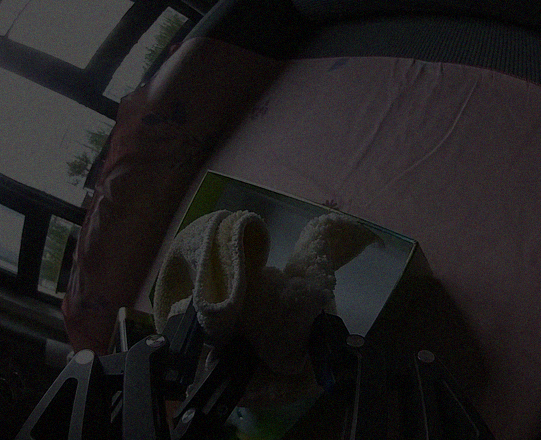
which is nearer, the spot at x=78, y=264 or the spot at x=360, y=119 the spot at x=360, y=119
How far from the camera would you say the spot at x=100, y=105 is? about 88.5 cm
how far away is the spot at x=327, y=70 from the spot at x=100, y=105 about 108.2 cm
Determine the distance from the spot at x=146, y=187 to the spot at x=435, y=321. about 59.2 cm
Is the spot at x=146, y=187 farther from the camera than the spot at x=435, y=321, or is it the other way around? the spot at x=146, y=187
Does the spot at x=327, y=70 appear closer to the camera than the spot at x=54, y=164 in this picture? yep
